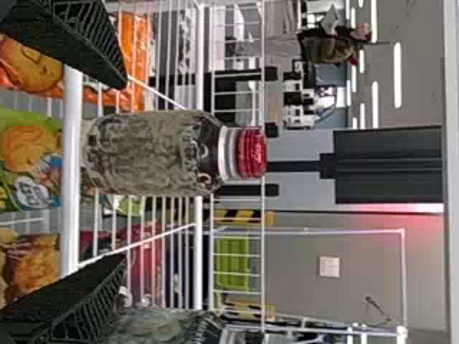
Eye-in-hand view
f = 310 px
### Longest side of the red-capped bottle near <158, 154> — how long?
13.4 centimetres

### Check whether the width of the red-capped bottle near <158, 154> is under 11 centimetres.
Yes

